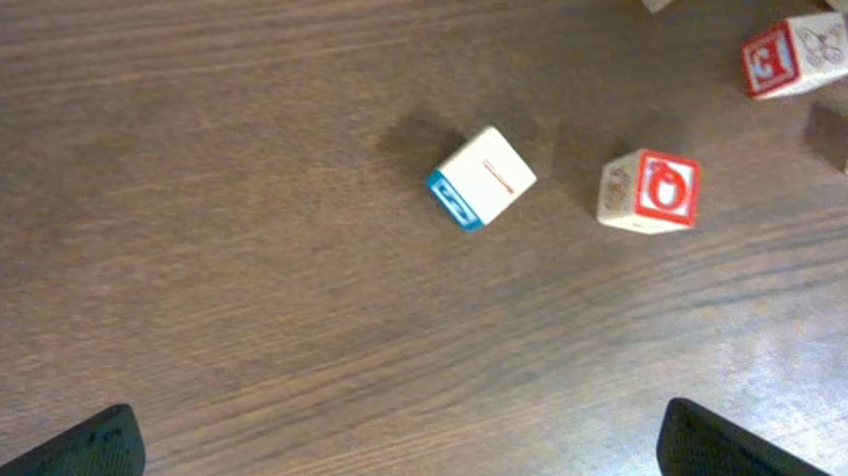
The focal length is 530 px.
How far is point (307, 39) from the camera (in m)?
0.243
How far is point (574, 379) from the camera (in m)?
0.248
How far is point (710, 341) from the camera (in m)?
0.260
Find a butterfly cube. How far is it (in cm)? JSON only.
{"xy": [798, 57], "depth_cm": 24.5}
